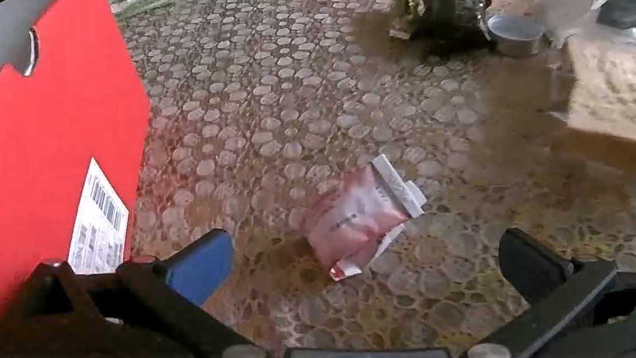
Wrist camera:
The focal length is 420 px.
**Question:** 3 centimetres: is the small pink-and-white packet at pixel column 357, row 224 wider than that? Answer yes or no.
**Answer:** Yes.

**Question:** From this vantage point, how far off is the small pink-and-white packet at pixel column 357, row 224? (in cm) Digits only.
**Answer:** 15.6

